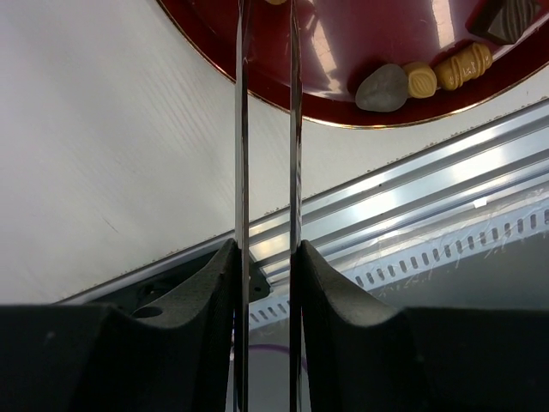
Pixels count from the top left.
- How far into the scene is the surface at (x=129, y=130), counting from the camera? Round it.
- That's 25 centimetres.
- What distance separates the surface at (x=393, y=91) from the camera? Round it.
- It's roughly 22 centimetres from the lens.
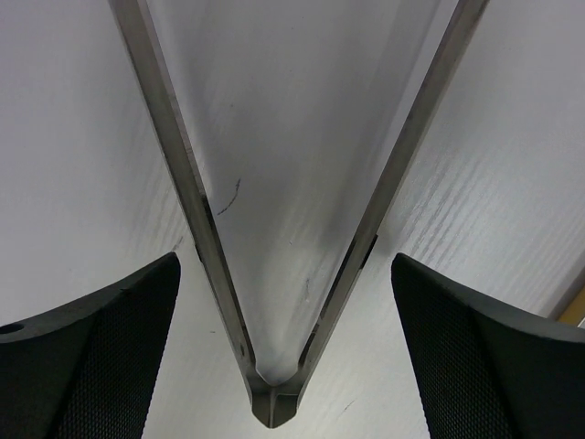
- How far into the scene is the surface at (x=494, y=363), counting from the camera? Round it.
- That's 8 centimetres.
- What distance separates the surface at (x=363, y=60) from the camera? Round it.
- It's roughly 13 centimetres from the lens.
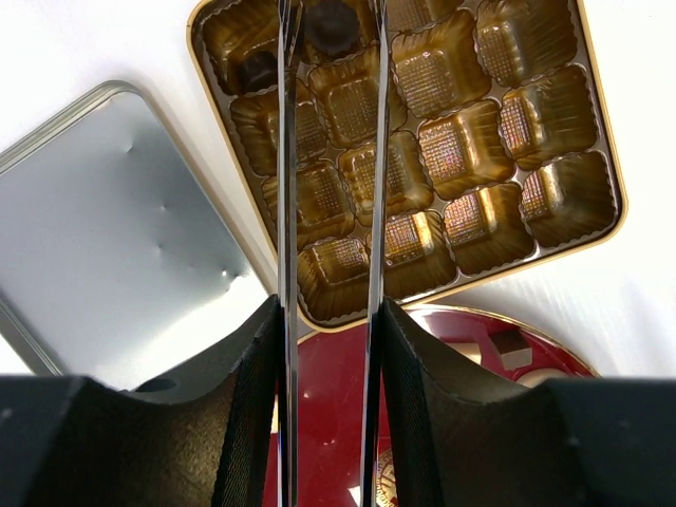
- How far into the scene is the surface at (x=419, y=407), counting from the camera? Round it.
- That's 7 centimetres.
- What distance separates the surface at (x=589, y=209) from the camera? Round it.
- It's roughly 23 centimetres from the lens.
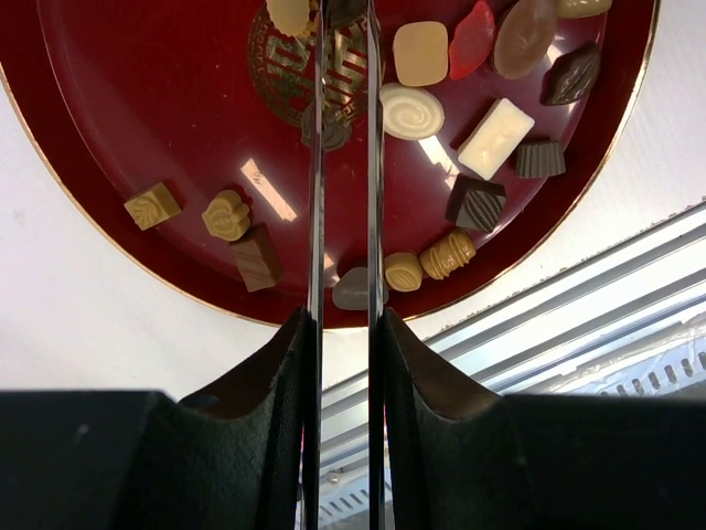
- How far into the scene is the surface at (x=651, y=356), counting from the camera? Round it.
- That's 29 centimetres.
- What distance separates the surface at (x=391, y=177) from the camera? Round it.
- It's roughly 24 centimetres from the lens.
